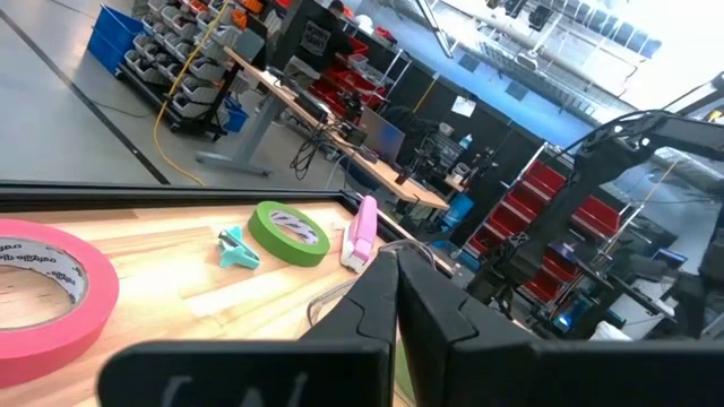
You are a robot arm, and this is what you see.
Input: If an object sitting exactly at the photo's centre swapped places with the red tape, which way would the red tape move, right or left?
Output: right
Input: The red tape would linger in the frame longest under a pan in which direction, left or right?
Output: left
